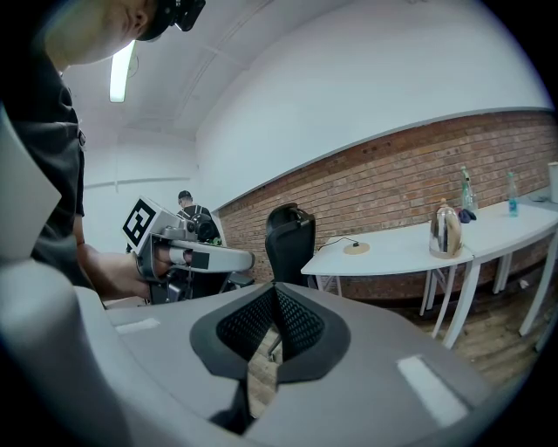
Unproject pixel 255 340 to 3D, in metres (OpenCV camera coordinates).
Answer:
(-0.016, 0.086, 0.073)

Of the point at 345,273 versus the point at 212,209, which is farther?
the point at 212,209

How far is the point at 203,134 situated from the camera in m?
2.076

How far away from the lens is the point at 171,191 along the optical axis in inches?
75.14

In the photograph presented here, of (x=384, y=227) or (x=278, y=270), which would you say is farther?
(x=384, y=227)

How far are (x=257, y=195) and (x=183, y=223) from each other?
1496 millimetres

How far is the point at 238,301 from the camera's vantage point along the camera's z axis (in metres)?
0.075

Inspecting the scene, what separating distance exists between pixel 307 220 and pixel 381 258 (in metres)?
0.450

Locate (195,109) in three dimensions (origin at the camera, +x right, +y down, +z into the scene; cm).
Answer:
(-141.1, -187.9, 170.4)

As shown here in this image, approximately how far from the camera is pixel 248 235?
1904mm

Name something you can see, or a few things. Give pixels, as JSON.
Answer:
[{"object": "kettle", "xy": [445, 230]}]

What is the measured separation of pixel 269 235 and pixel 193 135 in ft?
9.825

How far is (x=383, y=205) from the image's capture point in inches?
33.71

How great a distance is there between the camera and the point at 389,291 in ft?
2.846

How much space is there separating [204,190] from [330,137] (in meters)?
2.247

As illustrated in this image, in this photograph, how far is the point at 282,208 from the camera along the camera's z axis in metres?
0.778

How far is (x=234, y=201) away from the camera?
6.494 ft
